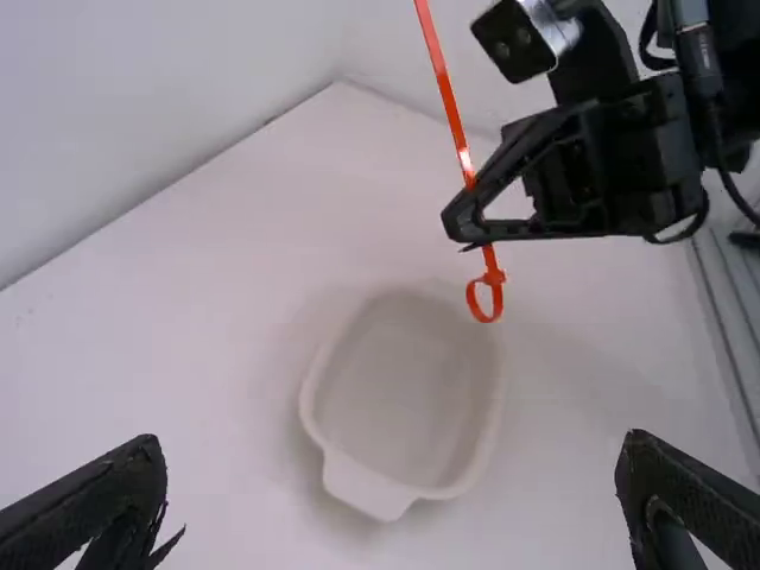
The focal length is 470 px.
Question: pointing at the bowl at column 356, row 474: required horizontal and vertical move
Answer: 2 centimetres left, 16 centimetres down

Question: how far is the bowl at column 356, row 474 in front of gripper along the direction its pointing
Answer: approx. 14 centimetres

